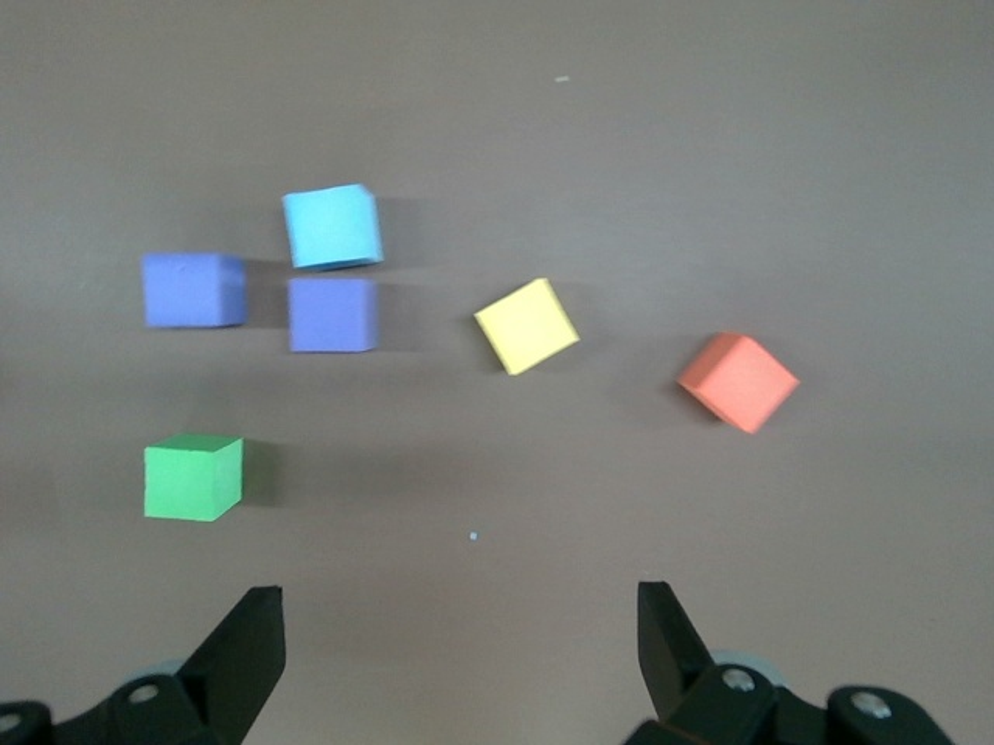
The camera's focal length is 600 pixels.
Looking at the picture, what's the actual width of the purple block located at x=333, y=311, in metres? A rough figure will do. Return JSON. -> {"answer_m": 0.07}
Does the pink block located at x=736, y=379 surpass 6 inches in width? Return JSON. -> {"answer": false}
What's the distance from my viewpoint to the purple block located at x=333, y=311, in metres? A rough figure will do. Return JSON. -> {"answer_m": 0.50}
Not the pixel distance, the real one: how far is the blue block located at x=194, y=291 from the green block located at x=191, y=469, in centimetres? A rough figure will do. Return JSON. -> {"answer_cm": 15}
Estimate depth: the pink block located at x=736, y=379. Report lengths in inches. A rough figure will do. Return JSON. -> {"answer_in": 20}
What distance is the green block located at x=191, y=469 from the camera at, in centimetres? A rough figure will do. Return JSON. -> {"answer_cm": 51}
